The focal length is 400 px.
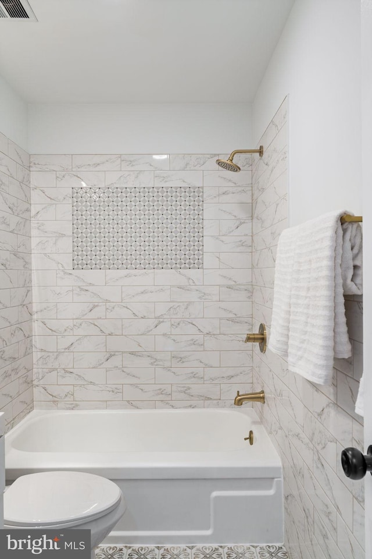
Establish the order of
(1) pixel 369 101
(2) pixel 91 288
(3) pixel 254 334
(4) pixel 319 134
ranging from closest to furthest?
(1) pixel 369 101 < (4) pixel 319 134 < (3) pixel 254 334 < (2) pixel 91 288

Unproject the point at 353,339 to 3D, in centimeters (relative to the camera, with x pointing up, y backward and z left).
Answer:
(-18, -121, -51)

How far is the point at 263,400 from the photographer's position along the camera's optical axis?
8.45 ft

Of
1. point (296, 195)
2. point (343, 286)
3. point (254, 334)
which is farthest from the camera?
point (254, 334)

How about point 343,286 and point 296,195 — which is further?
point 296,195

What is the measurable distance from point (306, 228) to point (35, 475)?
5.77ft

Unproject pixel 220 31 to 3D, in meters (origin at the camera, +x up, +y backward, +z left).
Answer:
(1.30, -2.10, -0.18)

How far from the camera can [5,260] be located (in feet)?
8.48

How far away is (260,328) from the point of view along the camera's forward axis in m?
2.63

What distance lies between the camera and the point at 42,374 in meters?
3.05

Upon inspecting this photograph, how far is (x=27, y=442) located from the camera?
2723 mm

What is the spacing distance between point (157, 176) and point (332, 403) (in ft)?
7.08

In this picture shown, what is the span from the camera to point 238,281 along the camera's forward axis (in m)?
3.05

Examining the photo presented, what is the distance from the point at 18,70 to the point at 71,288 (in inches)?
58.4

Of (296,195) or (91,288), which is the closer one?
(296,195)

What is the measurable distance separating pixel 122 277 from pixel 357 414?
2.13 meters

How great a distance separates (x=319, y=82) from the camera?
150cm

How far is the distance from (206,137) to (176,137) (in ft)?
0.72

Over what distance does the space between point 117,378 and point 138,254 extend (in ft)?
3.15

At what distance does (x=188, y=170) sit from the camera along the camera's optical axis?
119 inches

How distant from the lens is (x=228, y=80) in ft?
8.66

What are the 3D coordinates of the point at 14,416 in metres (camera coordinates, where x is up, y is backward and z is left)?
(-0.92, -2.69, 1.15)
